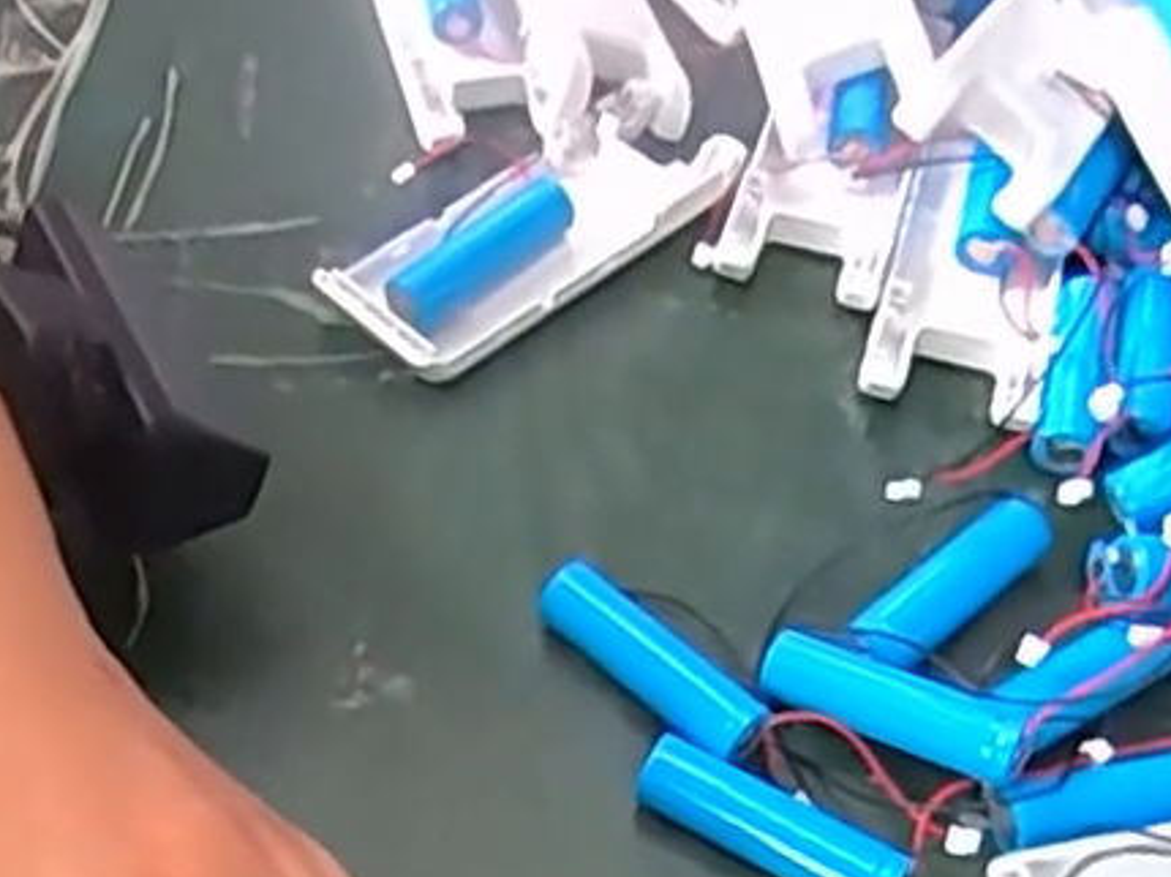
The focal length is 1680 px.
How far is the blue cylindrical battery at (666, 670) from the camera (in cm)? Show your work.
Opposite edges: (544, 581), (747, 741)
Actual size ≈ 5.1 cm
Apparent size = √((747 - 544)² + (741 - 581)²) = 258 px
Distance from the camera = focal length · actual size / apparent size = 1680 · 5.1 / 258 = 33.2 cm
